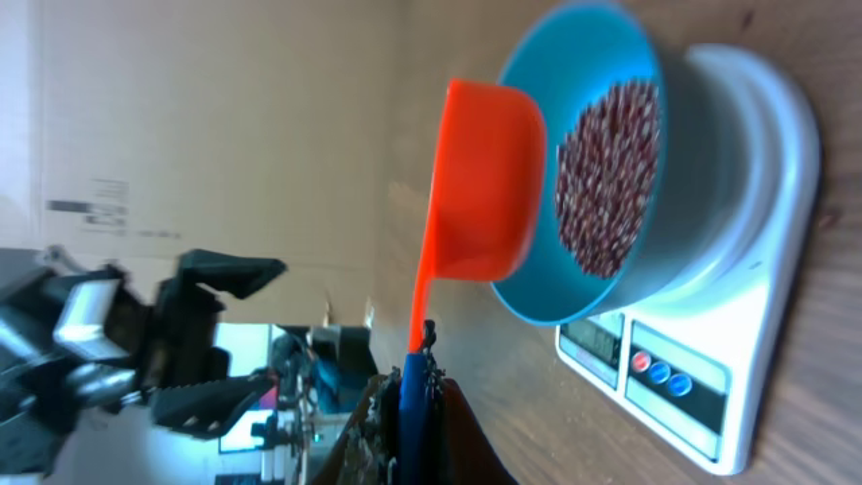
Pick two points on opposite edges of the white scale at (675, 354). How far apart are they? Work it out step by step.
Physical span ≈ 19.8 cm
Edges: (641, 419), (796, 87)
Span in pixels = sqrt((796 - 641)^2 + (419 - 87)^2) = 366 px
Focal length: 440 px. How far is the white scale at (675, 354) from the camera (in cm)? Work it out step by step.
Depth = focal length * physical span / span in pixels = 440 * 19.8 / 366 = 23.8 cm
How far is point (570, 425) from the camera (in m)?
0.357
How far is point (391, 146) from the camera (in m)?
0.989
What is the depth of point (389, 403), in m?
0.076
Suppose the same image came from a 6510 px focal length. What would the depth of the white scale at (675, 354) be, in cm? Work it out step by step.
Depth = focal length * physical span / span in pixels = 6510 * 19.8 / 366 = 352.2 cm
